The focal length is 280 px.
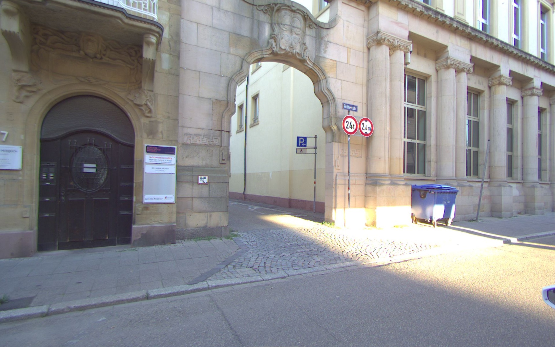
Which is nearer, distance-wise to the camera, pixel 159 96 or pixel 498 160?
pixel 159 96

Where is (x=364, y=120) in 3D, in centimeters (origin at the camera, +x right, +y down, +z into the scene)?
(270, -168, 900)

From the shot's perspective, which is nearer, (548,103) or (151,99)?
(151,99)

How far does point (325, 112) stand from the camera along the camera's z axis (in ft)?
29.1

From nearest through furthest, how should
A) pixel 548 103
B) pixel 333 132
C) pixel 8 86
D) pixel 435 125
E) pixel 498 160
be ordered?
pixel 8 86 → pixel 333 132 → pixel 435 125 → pixel 498 160 → pixel 548 103

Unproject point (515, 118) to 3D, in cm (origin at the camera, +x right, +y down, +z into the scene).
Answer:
(1179, -272, 1425)

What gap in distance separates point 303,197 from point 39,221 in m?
9.04

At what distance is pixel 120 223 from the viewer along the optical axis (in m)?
6.01

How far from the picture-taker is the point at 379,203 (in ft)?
29.3

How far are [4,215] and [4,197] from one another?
0.99ft

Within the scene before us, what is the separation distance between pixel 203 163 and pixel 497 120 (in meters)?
12.9

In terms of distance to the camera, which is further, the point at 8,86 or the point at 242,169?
the point at 242,169

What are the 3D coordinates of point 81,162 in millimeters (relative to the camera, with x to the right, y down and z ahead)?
(-4019, -249, 5778)

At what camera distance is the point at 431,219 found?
9342 mm

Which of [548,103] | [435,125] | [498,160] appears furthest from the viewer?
[548,103]

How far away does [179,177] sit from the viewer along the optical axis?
21.6ft

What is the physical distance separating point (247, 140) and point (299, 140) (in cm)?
765

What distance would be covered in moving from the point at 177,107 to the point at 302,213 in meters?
6.15

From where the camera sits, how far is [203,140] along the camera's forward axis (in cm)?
701

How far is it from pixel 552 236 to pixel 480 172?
2.94m

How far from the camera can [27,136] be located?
5128 millimetres

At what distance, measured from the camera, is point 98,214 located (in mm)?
5838

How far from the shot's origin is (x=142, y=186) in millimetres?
5921
